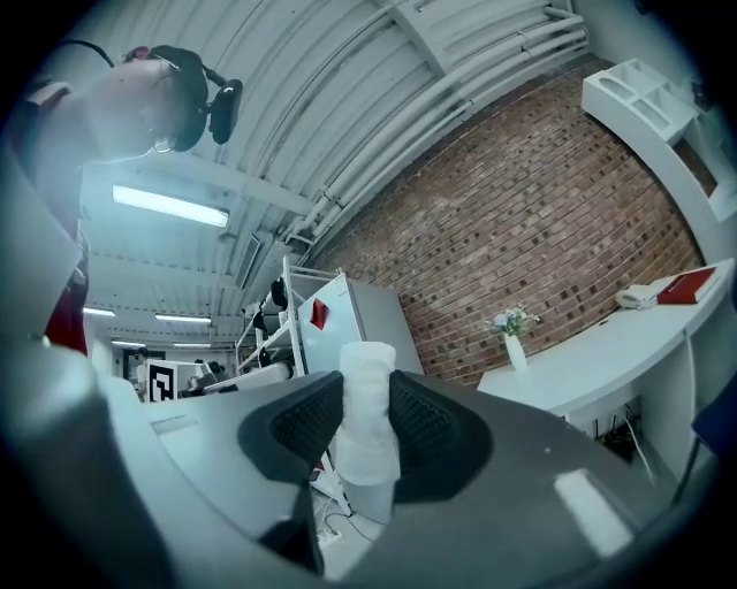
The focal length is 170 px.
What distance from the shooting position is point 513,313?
0.685 metres

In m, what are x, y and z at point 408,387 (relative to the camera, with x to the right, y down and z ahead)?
(0.021, 0.050, 0.084)

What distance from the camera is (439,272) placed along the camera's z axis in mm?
1178

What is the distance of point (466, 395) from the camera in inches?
2.63

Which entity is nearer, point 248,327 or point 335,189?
point 335,189

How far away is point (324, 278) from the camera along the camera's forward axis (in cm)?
160.7

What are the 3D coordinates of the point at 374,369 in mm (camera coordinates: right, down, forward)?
(4, 47, 100)

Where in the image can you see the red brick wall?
(541,229)

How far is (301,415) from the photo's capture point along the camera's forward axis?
6.4cm

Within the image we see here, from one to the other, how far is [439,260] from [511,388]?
897 mm

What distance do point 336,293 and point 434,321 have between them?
0.709m

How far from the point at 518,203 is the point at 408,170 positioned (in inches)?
39.45

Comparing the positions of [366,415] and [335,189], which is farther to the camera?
[335,189]

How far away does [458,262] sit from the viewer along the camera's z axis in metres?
1.090

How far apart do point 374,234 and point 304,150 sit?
107.1 cm

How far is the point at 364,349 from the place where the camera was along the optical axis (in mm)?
103

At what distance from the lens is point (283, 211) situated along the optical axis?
1886 millimetres

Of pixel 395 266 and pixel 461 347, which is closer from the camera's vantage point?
pixel 461 347
